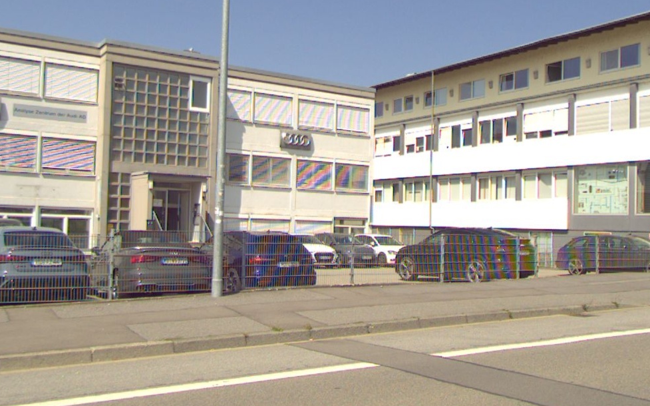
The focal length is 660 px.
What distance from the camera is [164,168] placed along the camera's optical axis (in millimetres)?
28862

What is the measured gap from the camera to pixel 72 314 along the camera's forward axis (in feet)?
29.8

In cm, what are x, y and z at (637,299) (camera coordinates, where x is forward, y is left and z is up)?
(1387, -635, -189)

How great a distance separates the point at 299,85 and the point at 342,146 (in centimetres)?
401

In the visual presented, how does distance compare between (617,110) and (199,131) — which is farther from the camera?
(617,110)

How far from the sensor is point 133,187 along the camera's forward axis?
27.2 m

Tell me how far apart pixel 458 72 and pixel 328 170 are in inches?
600

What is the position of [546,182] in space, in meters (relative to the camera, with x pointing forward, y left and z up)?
(38.14, -12.47, 1.15)

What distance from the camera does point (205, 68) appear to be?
98.1 feet

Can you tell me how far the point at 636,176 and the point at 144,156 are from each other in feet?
79.0

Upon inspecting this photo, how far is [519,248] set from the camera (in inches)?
720

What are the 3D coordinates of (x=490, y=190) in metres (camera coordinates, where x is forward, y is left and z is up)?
(41.20, -10.13, 0.79)

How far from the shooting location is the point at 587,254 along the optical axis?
17.9 meters

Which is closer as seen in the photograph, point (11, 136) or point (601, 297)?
point (601, 297)

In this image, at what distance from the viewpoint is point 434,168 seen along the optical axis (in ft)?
146

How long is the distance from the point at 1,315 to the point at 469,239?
10228mm

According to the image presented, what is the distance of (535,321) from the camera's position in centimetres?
1060

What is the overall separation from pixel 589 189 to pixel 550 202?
2.14m

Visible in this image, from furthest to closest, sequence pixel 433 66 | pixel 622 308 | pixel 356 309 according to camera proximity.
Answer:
pixel 433 66 → pixel 622 308 → pixel 356 309

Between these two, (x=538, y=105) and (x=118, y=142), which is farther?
(x=538, y=105)

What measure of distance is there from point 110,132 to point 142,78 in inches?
109

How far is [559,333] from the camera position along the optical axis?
922 cm

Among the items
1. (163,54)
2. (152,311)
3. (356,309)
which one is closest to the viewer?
(152,311)
